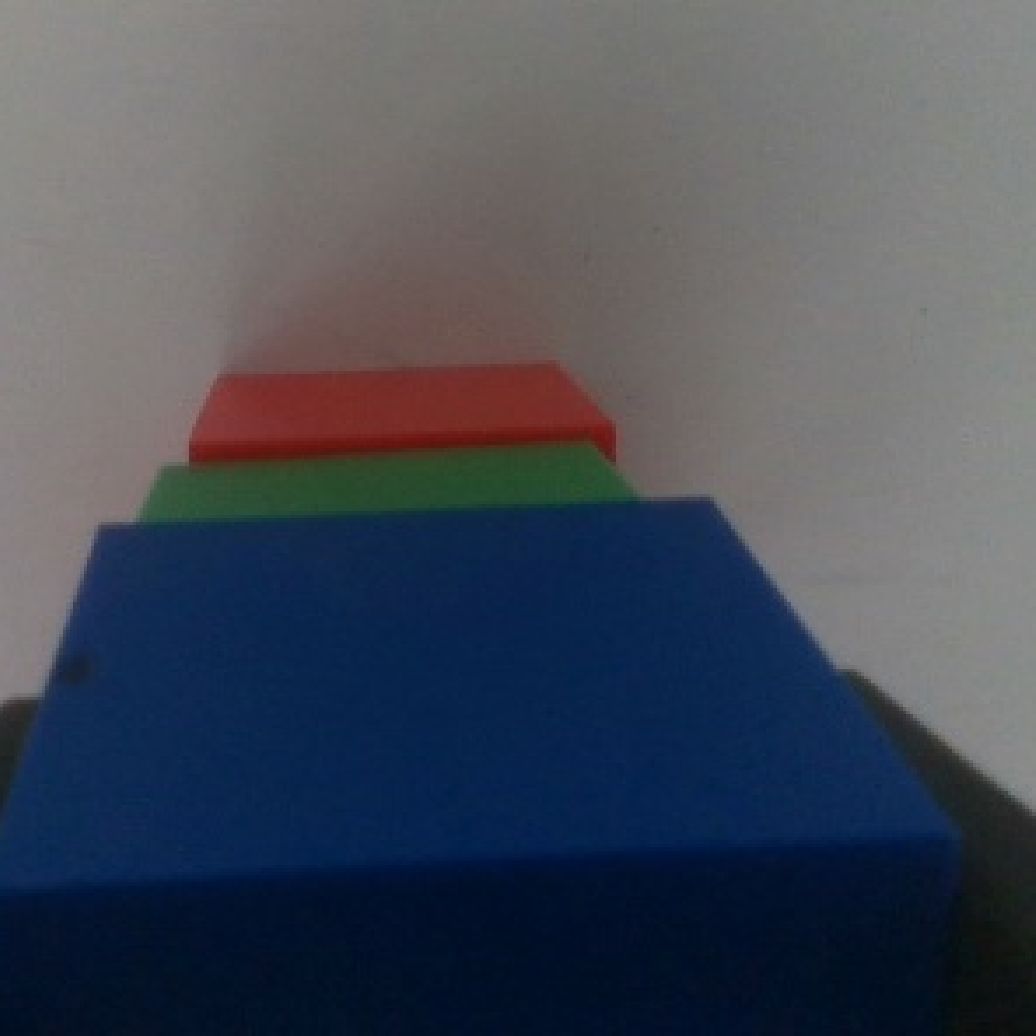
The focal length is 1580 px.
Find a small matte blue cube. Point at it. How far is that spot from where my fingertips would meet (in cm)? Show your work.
Where the fingertips would meet: pixel (454, 819), depth: about 11.9 cm
Small matte blue cube: pixel (460, 778), depth: about 10.7 cm
Ahead = object depth - fingertip depth = 10.7 - 11.9 = -1.2 cm
Right of the fingertips: about 0.0 cm
Down from the fingertips: about -0.6 cm
Total distance = sqrt(ahead^2 + right^2 + down^2) = sqrt((-1.2)^2 + 0.0^2 + (-0.6)^2) = 1.3 cm
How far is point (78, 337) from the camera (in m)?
0.22
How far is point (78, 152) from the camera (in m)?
0.22
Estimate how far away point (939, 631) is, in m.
0.25
